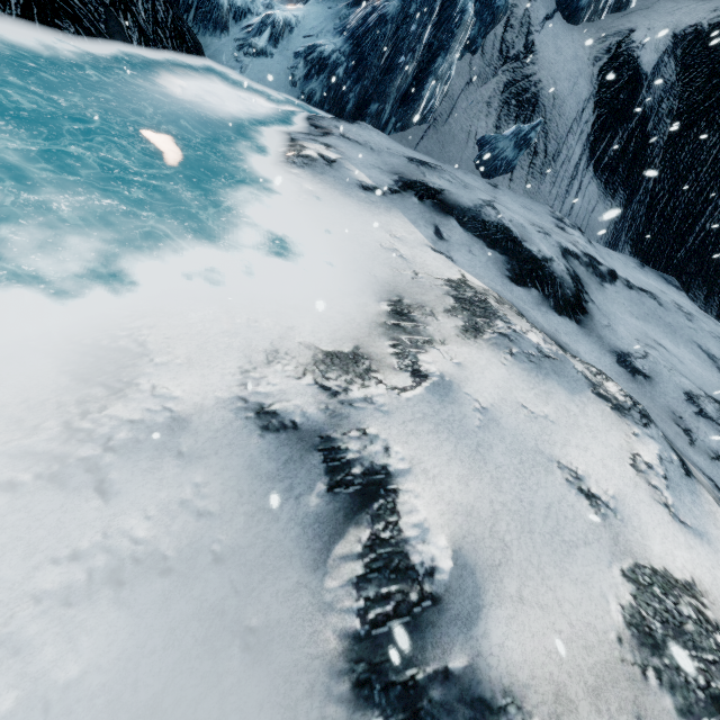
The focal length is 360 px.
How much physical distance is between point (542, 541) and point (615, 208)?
1533 centimetres

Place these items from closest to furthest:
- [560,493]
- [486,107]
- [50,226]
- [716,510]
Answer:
1. [560,493]
2. [50,226]
3. [716,510]
4. [486,107]

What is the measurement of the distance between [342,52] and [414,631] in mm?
13463

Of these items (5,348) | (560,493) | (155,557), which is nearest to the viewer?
(155,557)

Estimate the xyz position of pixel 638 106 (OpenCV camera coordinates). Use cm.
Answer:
(1039, -947, 1344)

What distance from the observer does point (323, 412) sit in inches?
107

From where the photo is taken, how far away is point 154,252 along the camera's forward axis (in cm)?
361

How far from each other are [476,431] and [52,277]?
375 cm

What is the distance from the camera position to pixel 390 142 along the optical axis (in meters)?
10.5

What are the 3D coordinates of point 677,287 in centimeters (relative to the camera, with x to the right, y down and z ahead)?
(1217, -278, 1378)

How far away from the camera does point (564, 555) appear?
255cm

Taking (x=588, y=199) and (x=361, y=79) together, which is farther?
(x=588, y=199)

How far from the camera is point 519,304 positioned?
6.16 m

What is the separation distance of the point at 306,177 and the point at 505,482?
5.75m

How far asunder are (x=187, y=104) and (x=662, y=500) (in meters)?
9.58

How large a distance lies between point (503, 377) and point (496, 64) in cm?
1486

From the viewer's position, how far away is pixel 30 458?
1927mm

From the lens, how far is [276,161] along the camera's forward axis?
246 inches

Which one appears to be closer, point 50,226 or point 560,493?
point 560,493

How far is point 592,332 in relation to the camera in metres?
6.72

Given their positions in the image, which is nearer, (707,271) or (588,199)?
(588,199)

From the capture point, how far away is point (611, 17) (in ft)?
47.7

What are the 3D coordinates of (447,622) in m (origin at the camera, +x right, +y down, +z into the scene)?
(0.49, 1.47, 2.01)
